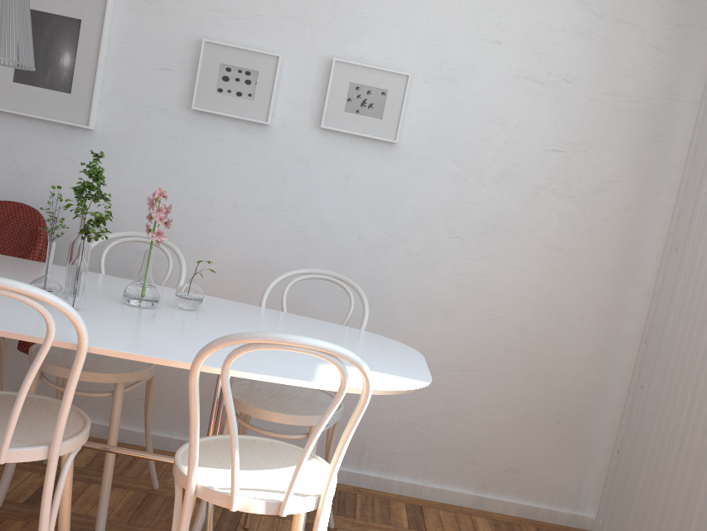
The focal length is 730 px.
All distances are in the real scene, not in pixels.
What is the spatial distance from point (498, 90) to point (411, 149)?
0.42 metres

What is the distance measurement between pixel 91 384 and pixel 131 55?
1.35m

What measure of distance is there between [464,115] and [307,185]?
0.69m

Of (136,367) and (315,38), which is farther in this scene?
(315,38)

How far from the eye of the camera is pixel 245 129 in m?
2.98

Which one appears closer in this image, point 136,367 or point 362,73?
point 136,367

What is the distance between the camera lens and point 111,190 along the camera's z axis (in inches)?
119

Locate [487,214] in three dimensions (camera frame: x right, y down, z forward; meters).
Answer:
(0.55, -0.21, 3.00)

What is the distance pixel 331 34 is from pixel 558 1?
0.90 metres

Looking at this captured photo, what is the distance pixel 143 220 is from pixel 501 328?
153 cm

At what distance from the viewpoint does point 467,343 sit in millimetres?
3055

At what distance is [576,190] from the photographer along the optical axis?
9.80ft

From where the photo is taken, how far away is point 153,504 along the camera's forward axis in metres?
2.61

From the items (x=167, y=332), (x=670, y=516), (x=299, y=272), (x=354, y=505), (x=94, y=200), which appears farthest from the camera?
(x=354, y=505)

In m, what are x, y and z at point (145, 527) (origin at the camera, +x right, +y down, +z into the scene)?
(-0.69, 0.87, 2.43)

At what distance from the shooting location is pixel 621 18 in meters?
2.92

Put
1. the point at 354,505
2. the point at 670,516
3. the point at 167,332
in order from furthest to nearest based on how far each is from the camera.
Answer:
the point at 354,505 → the point at 670,516 → the point at 167,332

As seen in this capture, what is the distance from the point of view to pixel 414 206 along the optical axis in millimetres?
3003

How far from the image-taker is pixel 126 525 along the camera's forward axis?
2.42 metres

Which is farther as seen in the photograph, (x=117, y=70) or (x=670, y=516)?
(x=117, y=70)

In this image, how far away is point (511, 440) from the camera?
3094 mm

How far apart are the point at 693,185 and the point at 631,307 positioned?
599mm

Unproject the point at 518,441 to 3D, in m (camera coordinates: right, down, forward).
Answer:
(0.70, 0.75, 3.10)
